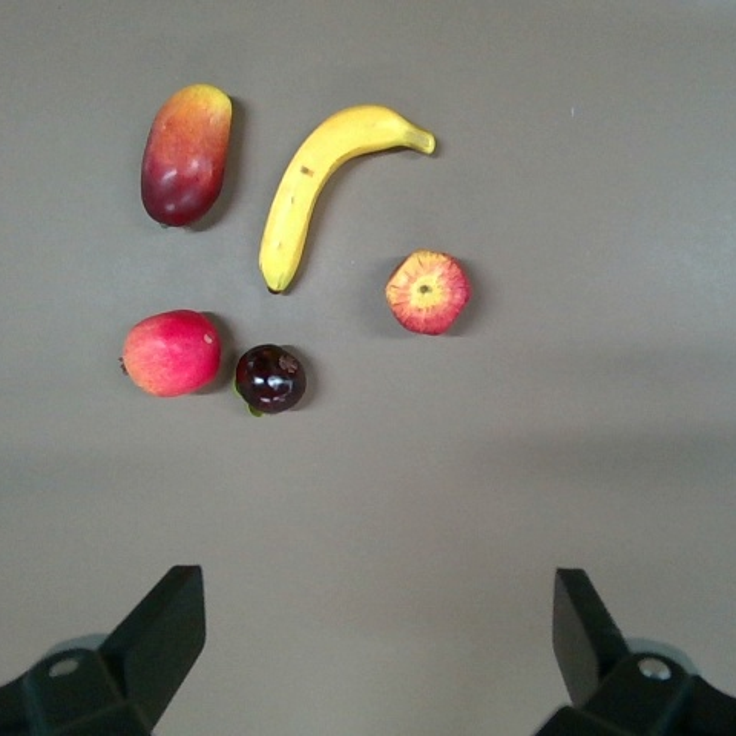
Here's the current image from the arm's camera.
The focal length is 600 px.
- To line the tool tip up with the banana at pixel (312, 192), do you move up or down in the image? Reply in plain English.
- As shown by the wrist cam, the gripper reaches the banana at pixel (312, 192) in aim by moving up.
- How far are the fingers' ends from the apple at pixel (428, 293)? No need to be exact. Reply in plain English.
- Distance from the claw tips to the apple at pixel (428, 293) is estimated at 336 mm.
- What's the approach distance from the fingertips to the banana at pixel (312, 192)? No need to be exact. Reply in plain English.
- The remaining forward travel before the fingers are even with the banana at pixel (312, 192) is 355 mm.
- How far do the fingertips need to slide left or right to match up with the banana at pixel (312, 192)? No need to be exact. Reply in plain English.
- To line the gripper up with the banana at pixel (312, 192), it needs to move 78 mm to the left.
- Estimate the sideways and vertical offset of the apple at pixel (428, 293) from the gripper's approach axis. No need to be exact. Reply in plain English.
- The sideways and vertical offset from the gripper's axis to the apple at pixel (428, 293) is 20 mm to the right and 99 mm up.
